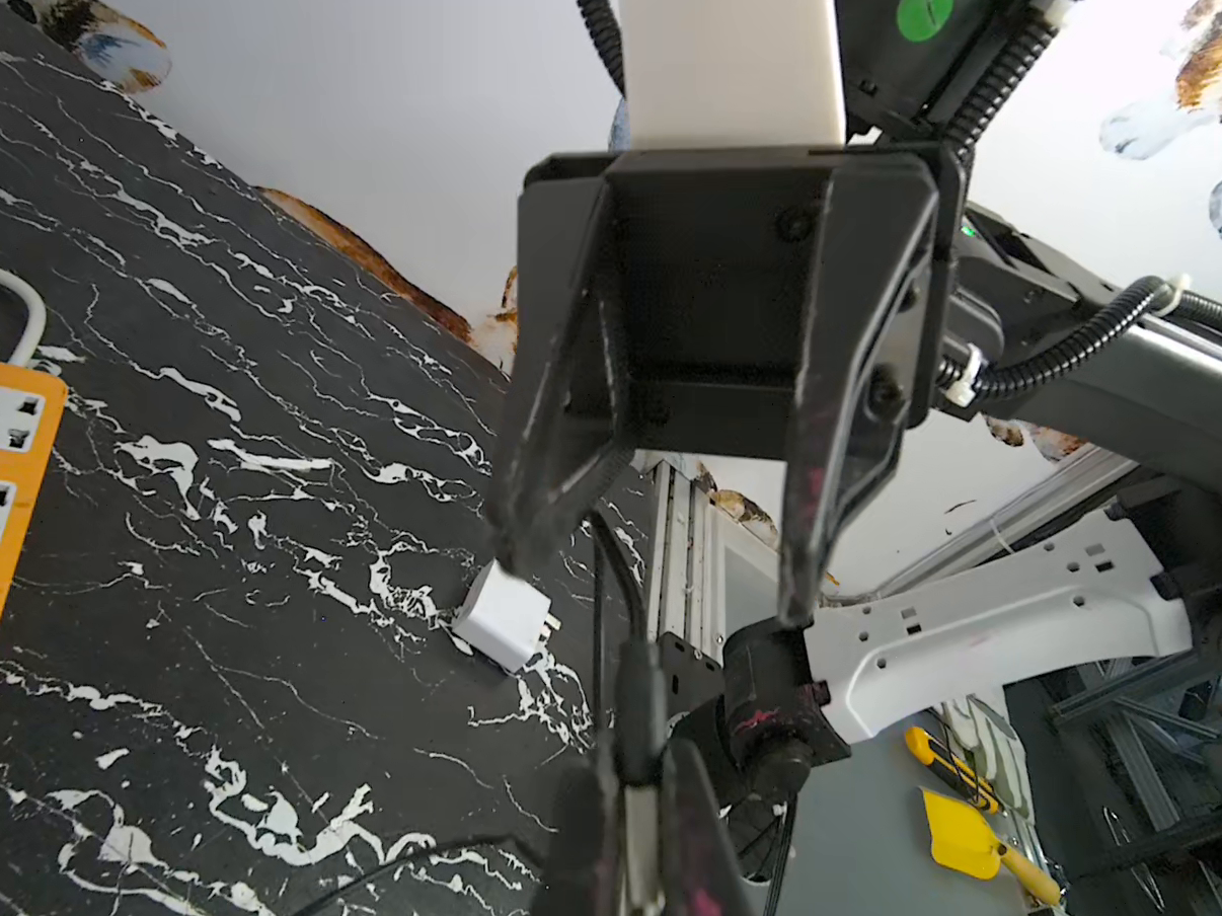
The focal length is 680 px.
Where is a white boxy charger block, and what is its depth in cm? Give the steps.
Pixel: (504, 620)
Edges: (469, 592), (543, 645)
Apparent size = √((543 - 469)² + (645 - 592)²) = 91 px
Physical size ≈ 6.0 cm
Distance = focal length × physical size / apparent size = 680 × 6.0 / 91 = 44.8 cm
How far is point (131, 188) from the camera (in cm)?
49.6
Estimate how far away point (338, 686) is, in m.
0.385
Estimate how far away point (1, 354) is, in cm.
37.1
